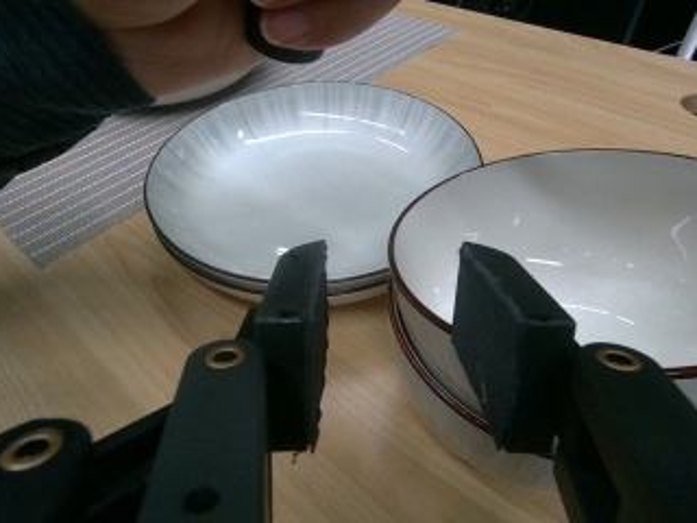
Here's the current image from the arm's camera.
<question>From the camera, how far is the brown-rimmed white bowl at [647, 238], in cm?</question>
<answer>16.1</answer>
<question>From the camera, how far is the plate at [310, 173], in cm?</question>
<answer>29.7</answer>
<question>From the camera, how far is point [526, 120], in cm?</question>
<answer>36.2</answer>
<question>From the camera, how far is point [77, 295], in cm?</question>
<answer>24.6</answer>
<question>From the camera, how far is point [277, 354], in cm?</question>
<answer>7.4</answer>
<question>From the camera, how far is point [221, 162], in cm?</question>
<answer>29.2</answer>
